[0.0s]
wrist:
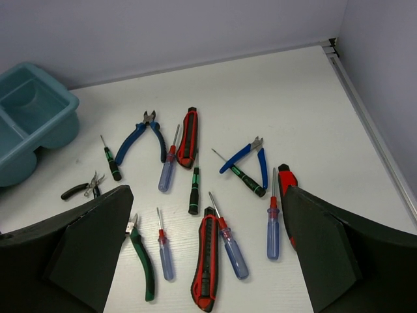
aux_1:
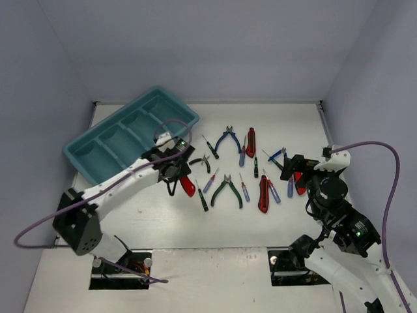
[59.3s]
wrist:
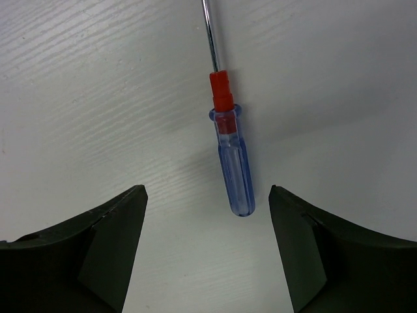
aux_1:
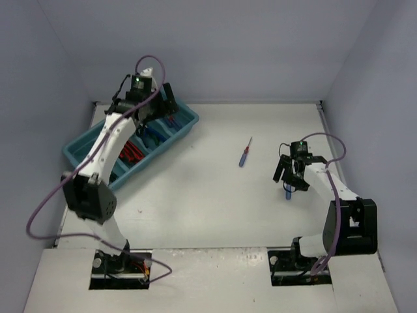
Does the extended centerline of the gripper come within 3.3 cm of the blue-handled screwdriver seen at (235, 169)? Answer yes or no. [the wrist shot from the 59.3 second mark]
yes
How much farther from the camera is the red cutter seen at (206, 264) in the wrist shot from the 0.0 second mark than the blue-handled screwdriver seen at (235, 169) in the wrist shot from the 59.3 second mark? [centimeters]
22 cm
